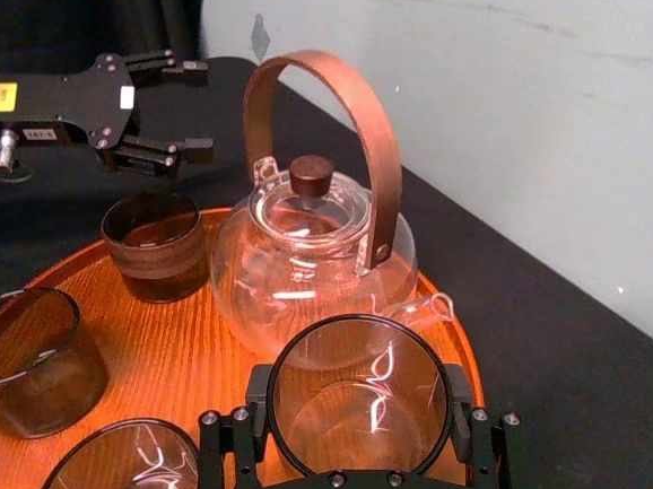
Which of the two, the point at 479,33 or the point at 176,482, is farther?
the point at 479,33

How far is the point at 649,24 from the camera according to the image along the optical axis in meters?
0.268

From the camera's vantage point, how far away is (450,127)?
44.2cm

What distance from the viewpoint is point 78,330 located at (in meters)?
0.249

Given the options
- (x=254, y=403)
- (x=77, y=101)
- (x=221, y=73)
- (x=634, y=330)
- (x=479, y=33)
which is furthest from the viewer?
(x=221, y=73)

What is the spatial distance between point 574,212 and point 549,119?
7.9cm

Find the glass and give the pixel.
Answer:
(358,402)

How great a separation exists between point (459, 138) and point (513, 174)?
7.0 cm

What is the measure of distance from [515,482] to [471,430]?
20mm

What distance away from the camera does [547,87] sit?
1.113ft

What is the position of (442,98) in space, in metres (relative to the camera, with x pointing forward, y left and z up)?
(0.439, -0.115, 0.145)

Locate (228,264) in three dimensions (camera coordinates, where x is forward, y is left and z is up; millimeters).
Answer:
(282, 61, -13)

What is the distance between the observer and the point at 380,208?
22.3 cm

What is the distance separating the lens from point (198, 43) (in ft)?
3.189

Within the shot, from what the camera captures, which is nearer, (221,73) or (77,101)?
(77,101)

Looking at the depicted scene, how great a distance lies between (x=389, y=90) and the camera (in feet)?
1.650

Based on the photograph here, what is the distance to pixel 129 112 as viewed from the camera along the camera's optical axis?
11.91 inches

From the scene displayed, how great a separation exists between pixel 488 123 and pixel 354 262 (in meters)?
0.228
